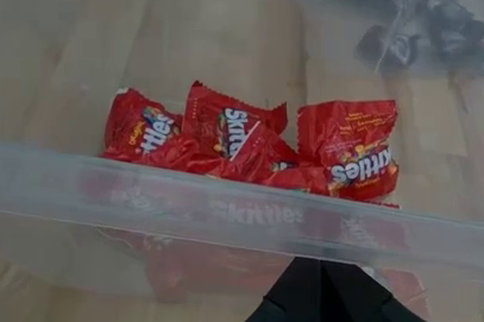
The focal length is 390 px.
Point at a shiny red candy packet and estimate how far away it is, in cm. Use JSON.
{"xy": [345, 126], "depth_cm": 24.4}
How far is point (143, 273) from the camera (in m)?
0.21
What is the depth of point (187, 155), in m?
0.23
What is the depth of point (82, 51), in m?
0.29
